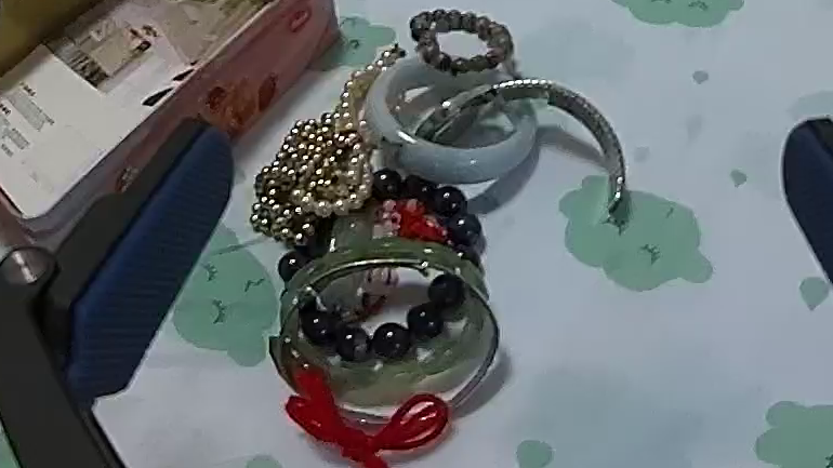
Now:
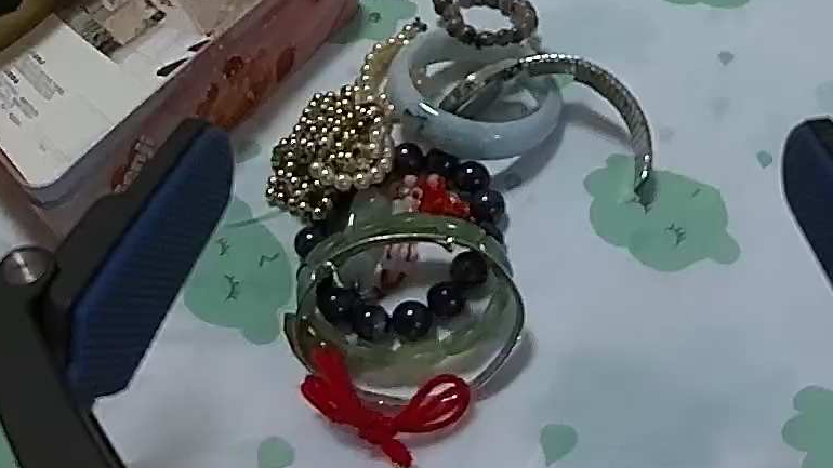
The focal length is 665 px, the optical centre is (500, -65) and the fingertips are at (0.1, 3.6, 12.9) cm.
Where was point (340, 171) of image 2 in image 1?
[320, 198]
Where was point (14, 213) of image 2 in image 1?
[8, 242]
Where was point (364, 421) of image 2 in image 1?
[346, 439]
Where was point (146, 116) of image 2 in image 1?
[133, 146]
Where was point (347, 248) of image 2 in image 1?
[328, 272]
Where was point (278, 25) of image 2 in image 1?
[259, 54]
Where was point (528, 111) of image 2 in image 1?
[504, 135]
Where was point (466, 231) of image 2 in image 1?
[443, 255]
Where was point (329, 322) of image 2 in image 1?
[312, 344]
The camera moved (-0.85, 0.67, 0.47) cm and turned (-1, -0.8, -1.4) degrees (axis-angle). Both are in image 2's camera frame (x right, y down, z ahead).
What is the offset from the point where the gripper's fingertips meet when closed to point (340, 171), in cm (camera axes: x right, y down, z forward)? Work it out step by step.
Match in image 1: (320, 198)
Lens distortion: too large to triangulate
Depth ≈ 23.3 cm
Right of the camera ≈ -6.0 cm
Down from the camera ≈ 8.8 cm
Offset = (right, down, depth) − fingertips = (-6.0, 8.8, 23.3) − (0.1, 3.6, 12.9) = (-6.1, 5.2, 10.4) cm
Between the fingers? no
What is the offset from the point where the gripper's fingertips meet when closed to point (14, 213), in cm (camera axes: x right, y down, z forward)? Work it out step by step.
Match in image 1: (8, 242)
Lens distortion: too large to triangulate
Depth ≈ 20.7 cm
Right of the camera ≈ -20.7 cm
Down from the camera ≈ 11.8 cm
Offset = (right, down, depth) − fingertips = (-20.7, 11.8, 20.7) − (0.1, 3.6, 12.9) = (-20.8, 8.2, 7.8) cm
Between the fingers? no
